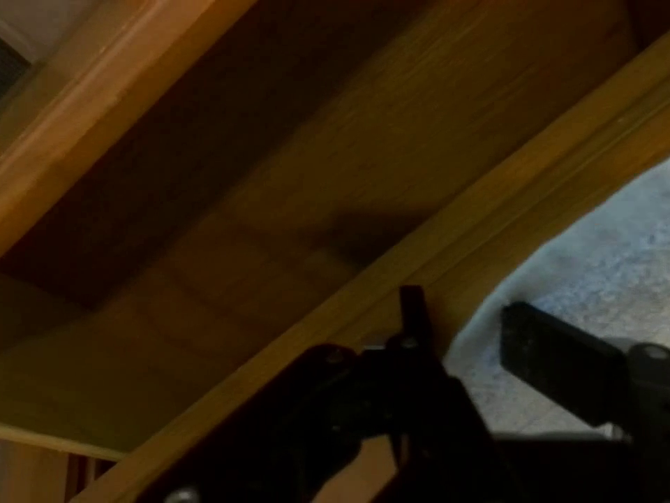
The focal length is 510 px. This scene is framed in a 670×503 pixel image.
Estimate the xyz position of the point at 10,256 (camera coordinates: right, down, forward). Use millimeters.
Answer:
(-229, 3, 382)

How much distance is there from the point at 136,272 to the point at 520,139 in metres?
0.336

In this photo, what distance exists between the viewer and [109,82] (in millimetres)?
199

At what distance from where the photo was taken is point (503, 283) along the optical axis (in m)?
0.165

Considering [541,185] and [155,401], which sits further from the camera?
[155,401]

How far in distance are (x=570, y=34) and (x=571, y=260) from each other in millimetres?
295

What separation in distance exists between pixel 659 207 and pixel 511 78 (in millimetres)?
268

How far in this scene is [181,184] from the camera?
0.384 m

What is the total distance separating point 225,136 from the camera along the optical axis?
36.9 cm

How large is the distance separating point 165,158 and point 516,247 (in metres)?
0.276

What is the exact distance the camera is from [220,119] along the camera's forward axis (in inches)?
14.16

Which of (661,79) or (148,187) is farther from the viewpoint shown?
(148,187)

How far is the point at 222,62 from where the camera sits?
336mm

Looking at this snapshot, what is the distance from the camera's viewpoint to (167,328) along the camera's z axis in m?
0.464

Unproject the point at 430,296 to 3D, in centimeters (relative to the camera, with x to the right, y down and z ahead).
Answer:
(3.4, 1.6, 18.1)

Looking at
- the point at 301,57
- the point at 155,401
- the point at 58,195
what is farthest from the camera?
the point at 155,401

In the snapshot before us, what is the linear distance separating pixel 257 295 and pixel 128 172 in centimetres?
15.7

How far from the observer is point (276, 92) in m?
0.355

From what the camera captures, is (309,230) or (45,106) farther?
(309,230)

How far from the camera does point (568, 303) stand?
161mm

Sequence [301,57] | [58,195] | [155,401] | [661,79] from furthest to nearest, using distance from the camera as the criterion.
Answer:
[155,401] > [301,57] > [58,195] > [661,79]

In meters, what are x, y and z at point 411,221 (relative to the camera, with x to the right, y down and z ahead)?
(0.069, -0.027, 0.455)
